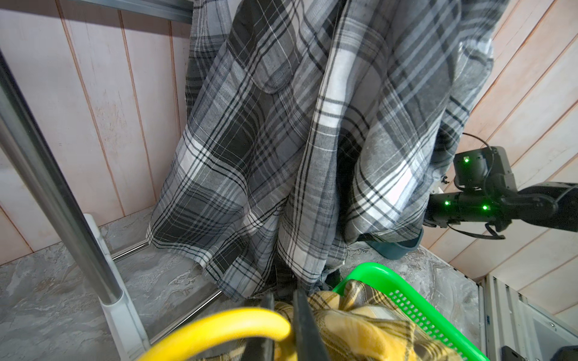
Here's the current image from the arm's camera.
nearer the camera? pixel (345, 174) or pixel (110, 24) pixel (345, 174)
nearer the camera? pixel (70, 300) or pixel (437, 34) pixel (437, 34)
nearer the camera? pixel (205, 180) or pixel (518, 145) pixel (205, 180)
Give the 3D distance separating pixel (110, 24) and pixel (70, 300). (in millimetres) about 399 millimetres
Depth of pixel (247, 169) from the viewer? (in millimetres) about 255 millimetres
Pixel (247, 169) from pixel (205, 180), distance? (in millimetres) about 60 millimetres
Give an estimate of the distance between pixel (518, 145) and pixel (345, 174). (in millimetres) about 586 millimetres
